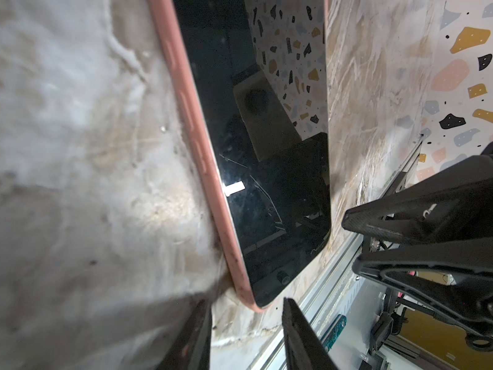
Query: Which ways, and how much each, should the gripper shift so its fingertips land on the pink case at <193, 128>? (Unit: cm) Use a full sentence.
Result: I can touch the pink case at <193, 128> with my fingertips by moving 2 centimeters left, 7 centimeters up and 1 centimeter forward.
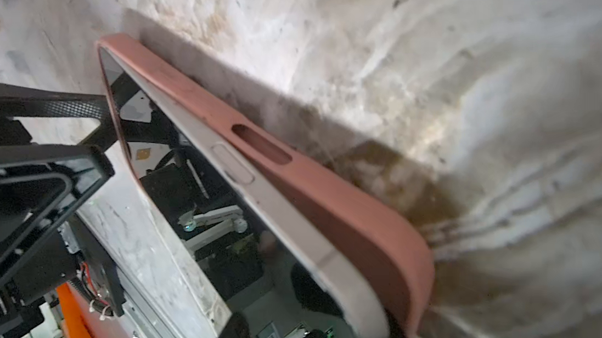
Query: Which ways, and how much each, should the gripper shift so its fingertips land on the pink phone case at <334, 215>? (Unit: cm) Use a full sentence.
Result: I can touch the pink phone case at <334, 215> with my fingertips by moving 1 centimeter right, 3 centimeters up and 0 centimeters forward.
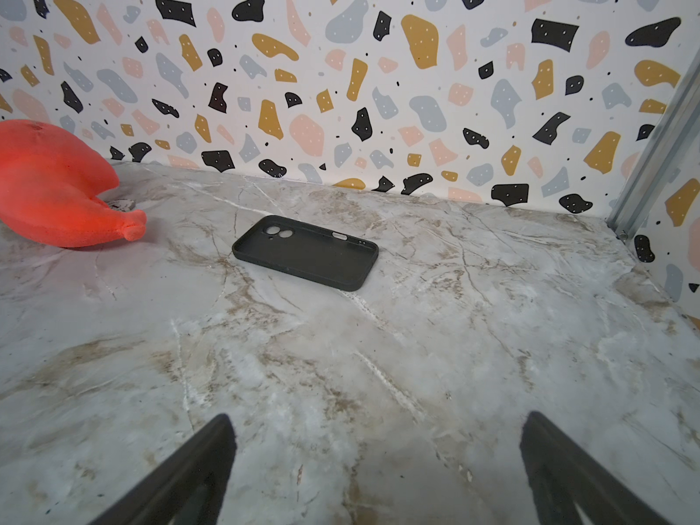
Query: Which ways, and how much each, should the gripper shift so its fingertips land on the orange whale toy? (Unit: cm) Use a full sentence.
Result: I can touch the orange whale toy with my fingertips by moving 33 centimeters left, 2 centimeters up and 23 centimeters forward.
